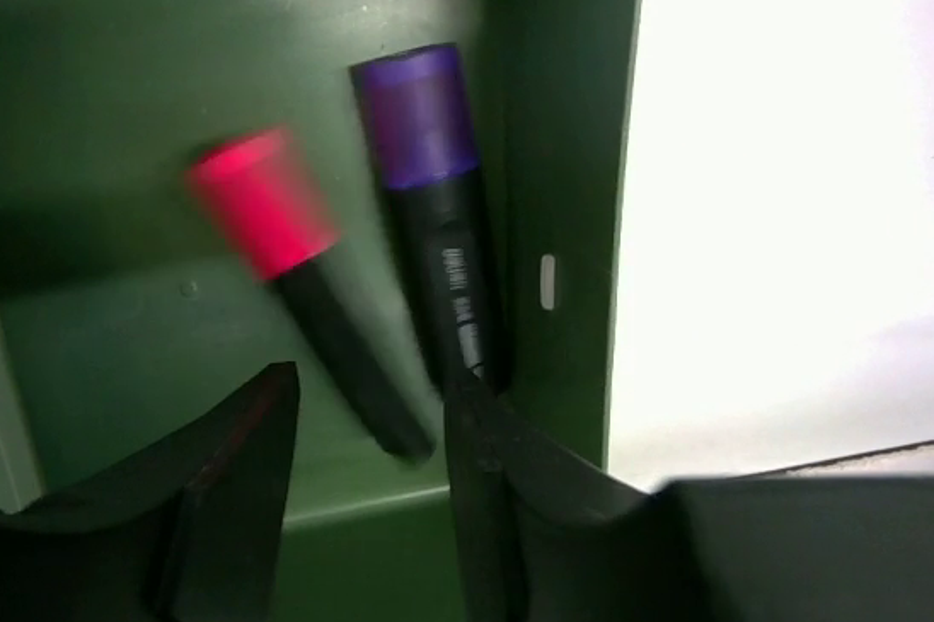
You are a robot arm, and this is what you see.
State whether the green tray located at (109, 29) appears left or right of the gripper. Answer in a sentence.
From the hand's current position, the green tray located at (109, 29) is to the left.
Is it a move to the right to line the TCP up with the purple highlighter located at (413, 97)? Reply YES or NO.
YES.
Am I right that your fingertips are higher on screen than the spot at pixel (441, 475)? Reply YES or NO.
YES.
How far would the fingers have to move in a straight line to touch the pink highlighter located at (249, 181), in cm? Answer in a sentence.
The Euclidean distance from the gripper fingertips to the pink highlighter located at (249, 181) is 6.2 cm.
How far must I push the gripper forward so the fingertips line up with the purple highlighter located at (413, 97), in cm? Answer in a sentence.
The purple highlighter located at (413, 97) lies ahead of the gripper tips, along the gripper axis, by 6.5 cm.
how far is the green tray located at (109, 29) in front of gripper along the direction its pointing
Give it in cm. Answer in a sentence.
Depth-wise, along the approach, the green tray located at (109, 29) lies in front of the fingers by 7.1 cm.
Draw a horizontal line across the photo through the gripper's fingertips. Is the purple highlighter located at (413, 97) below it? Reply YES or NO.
NO.
